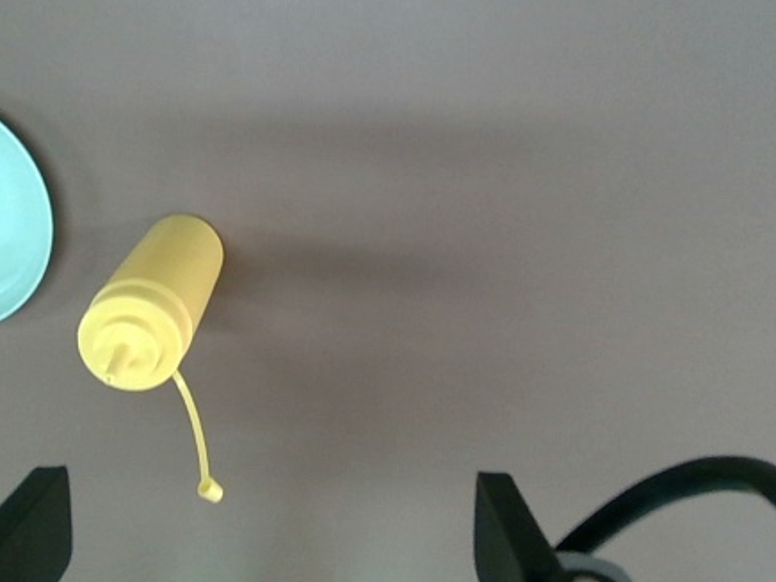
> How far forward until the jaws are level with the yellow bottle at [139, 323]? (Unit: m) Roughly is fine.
0.23 m
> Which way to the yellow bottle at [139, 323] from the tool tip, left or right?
Left
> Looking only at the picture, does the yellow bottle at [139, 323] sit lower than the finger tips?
No
